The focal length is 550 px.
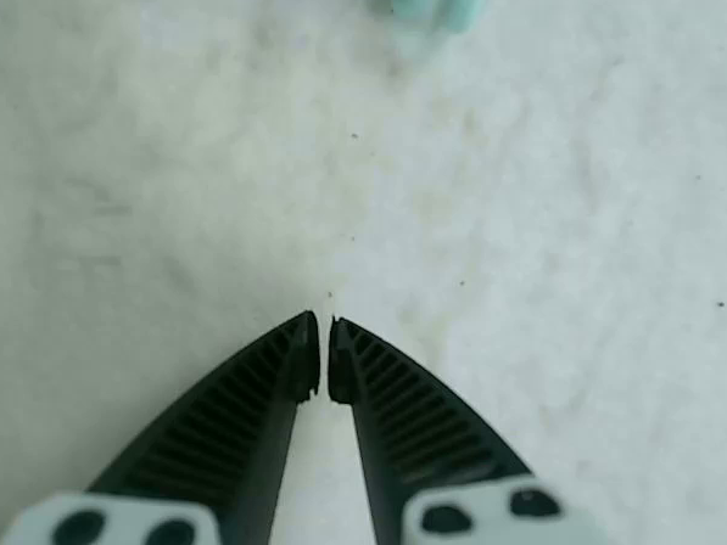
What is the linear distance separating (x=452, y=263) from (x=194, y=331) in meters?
0.085

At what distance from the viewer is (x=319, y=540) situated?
17.4 cm

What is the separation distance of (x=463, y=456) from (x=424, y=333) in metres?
0.089

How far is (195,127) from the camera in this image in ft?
0.545

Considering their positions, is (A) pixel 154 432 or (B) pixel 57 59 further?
(B) pixel 57 59

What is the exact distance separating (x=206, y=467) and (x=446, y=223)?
11.6cm

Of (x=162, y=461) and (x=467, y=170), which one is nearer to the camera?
(x=162, y=461)

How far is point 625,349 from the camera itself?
19.3cm

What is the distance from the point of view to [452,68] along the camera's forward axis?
183 mm

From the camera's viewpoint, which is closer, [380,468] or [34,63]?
[380,468]

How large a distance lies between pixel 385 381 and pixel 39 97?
13.0cm

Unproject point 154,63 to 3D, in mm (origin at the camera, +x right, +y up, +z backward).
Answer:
(-61, 61, -162)

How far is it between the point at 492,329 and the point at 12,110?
160 millimetres

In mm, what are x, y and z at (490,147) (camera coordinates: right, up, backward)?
(43, 42, -186)

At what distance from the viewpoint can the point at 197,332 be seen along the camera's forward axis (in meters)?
0.165

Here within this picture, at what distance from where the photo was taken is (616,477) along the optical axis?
19.0 cm

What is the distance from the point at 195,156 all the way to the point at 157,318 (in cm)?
5.0

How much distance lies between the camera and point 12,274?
0.159m

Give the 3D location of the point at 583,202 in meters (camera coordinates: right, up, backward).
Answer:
(0.077, 0.024, -0.192)

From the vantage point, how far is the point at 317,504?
0.174m

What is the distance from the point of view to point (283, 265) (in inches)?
6.79
